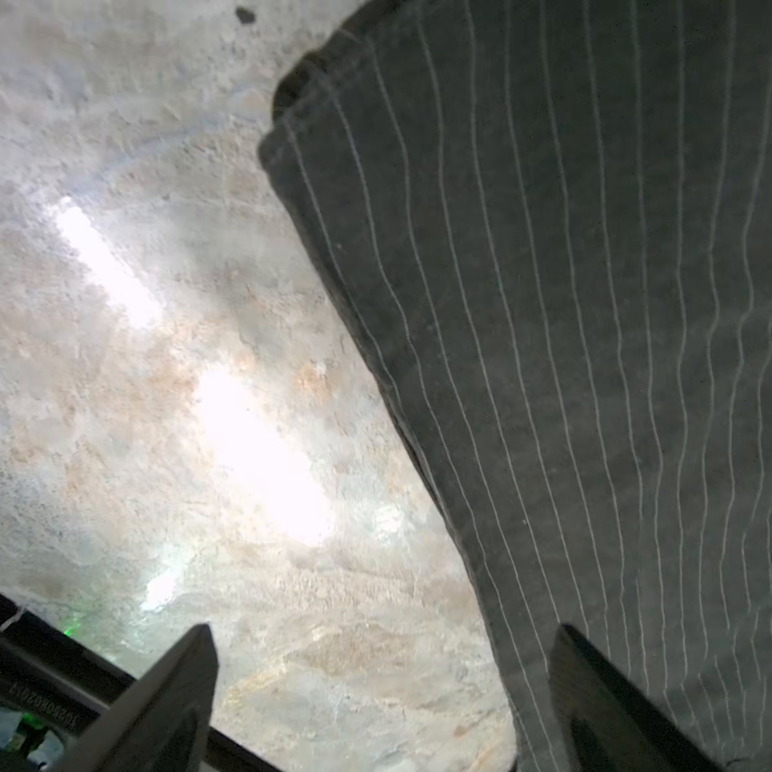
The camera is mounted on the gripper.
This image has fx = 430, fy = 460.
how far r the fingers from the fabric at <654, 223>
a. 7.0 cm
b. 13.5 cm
b
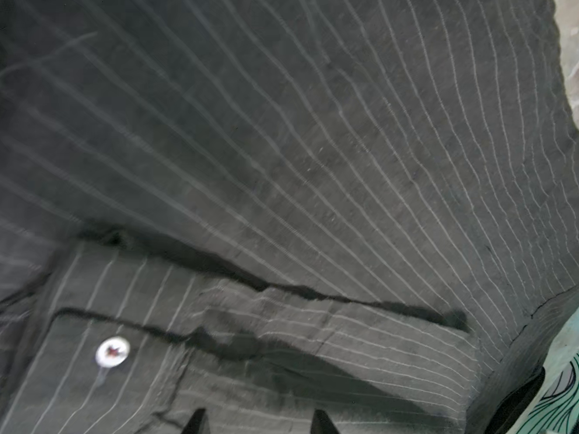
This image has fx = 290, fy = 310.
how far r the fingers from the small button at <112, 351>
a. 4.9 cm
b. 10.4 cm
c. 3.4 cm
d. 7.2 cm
d
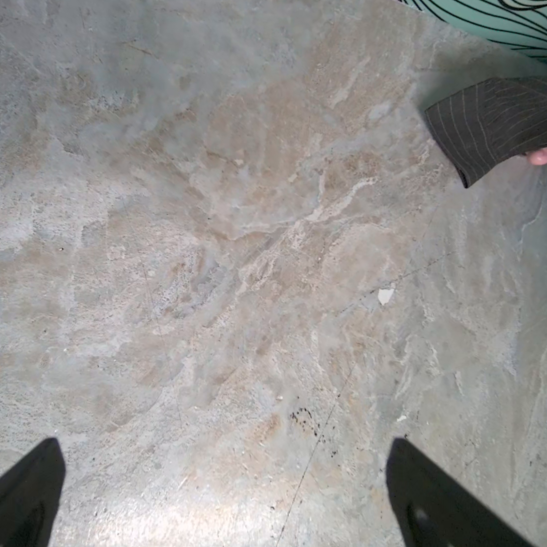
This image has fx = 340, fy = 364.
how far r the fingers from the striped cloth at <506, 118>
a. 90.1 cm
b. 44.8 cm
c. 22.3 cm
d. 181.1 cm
b
